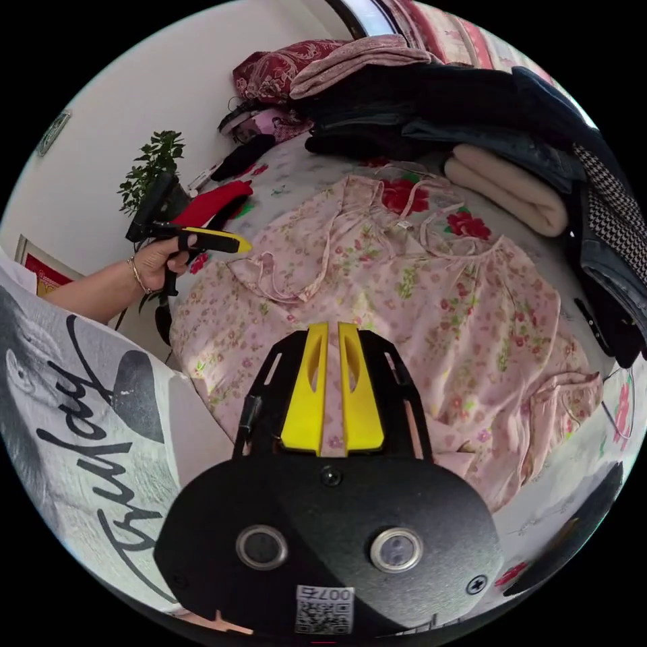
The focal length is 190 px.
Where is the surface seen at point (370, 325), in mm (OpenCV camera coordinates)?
(58, -6, 244)

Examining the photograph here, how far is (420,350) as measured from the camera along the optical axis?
0.21m

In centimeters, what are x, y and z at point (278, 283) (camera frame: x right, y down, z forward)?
(-8.3, -8.0, 31.5)

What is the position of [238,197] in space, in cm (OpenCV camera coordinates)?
(-27.0, -40.7, 46.4)

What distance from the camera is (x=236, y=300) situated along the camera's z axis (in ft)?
1.10

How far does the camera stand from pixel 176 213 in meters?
0.56

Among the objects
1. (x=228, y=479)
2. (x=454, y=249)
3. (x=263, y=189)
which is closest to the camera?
(x=228, y=479)

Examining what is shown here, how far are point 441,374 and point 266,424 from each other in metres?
0.20

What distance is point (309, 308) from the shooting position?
28.0 cm

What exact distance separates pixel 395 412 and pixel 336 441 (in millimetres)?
177

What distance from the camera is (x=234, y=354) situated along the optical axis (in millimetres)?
297

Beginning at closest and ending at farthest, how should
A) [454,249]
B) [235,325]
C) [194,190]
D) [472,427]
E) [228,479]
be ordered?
[228,479] < [472,427] < [454,249] < [235,325] < [194,190]

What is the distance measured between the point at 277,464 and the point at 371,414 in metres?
0.04

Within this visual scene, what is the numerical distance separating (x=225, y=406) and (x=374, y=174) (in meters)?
0.56

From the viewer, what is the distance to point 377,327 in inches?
9.46

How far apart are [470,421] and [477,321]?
119mm

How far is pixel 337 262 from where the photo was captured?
0.28 m

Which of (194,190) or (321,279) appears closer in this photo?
(321,279)

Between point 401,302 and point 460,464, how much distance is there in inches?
8.37

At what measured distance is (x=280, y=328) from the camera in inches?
10.95

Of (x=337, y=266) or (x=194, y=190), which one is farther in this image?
(x=194, y=190)

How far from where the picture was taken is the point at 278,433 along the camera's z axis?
6.1cm

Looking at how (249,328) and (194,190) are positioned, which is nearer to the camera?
(249,328)
